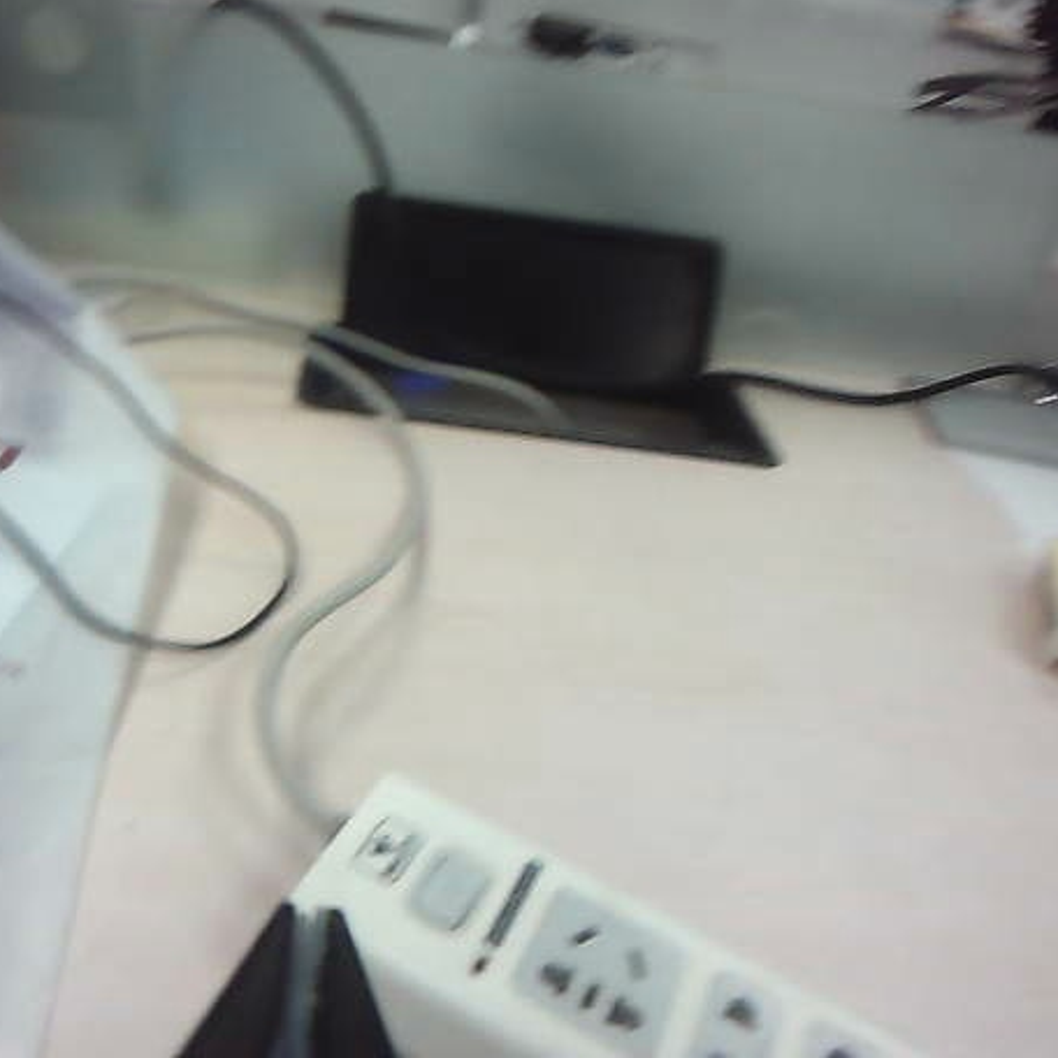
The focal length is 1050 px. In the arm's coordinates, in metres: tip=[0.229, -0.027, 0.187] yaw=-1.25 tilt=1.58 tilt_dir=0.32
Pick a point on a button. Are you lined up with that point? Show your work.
Button: pixel (451, 889)
Where the gripper would land if lowered vertically: below the image
Gap right in the image ≈ 0.032 m
Gap up in the image ≈ 0.120 m
Image right, in the arm's axes = (cos(yaw), sin(yaw)) = (cos(-1.25), sin(-1.25)) = (0.315, -0.949)
Image up, in the arm's axes = (-sin(yaw), cos(yaw)) = (0.949, 0.315)
Move = gap right * image right + gap up * image up = 0.032 * (0.315, -0.949) + 0.120 * (0.949, 0.315) = (0.124, 0.007) m
Target = tip + move = (0.229, -0.027) + (0.124, 0.007) = (0.353, -0.020) m
Distance to move = sqrt(0.124^2 + 0.007^2) = 0.124 m
Lined up (within 0.02 m)? 0.124 >= 0.02, so no
